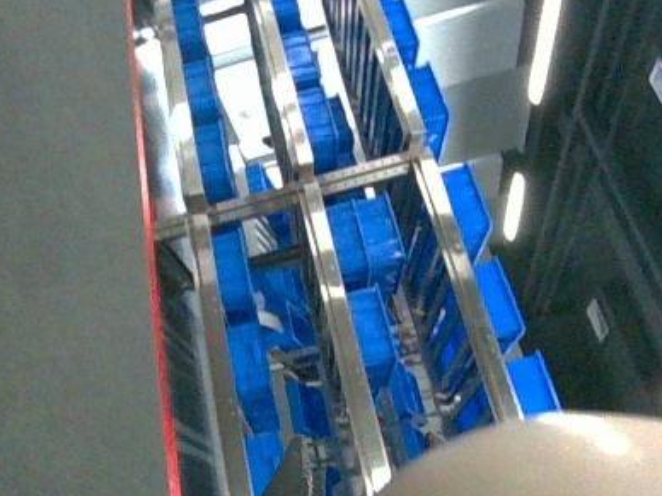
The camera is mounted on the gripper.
In camera coordinates, the spot at pixel (642, 433) has a depth of 8.3 centimeters.
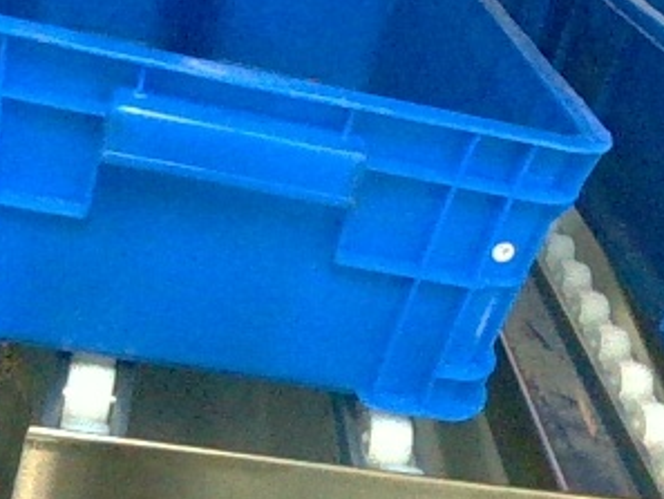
In camera coordinates, the large blue crate seen at (211, 101) has a depth of 34.3 centimeters.
